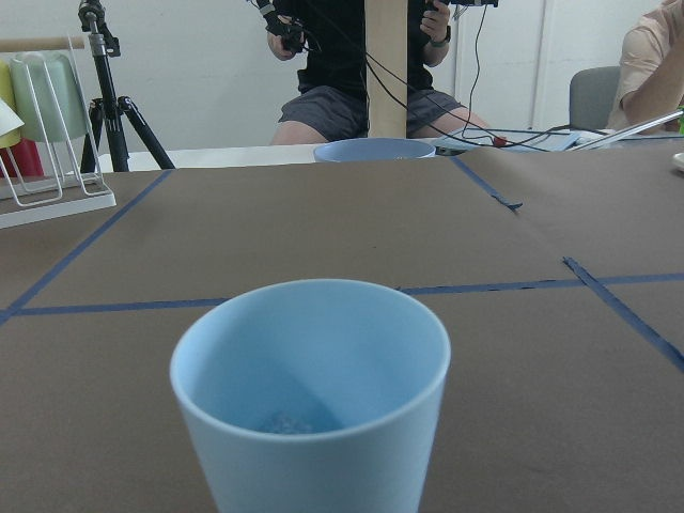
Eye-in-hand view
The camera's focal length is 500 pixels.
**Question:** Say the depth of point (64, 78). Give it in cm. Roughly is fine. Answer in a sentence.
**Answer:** Point (64, 78) has a depth from the camera of 53 centimetres.

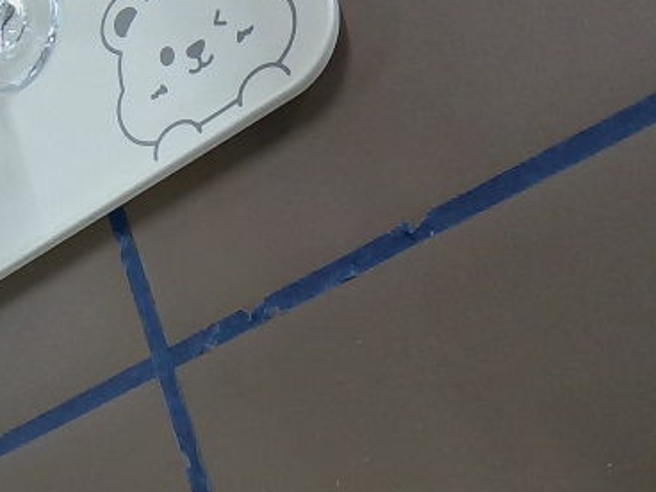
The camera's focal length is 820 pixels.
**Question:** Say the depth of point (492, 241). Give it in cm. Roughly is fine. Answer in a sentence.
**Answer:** Point (492, 241) has a depth from the camera of 31 centimetres.

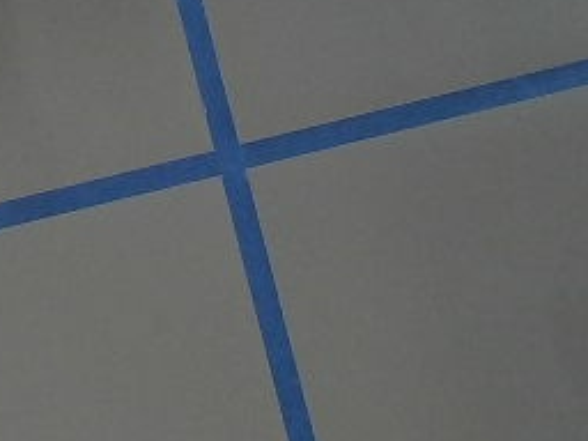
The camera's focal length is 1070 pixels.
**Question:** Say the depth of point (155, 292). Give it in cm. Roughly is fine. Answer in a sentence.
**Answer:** Point (155, 292) has a depth from the camera of 40 centimetres.

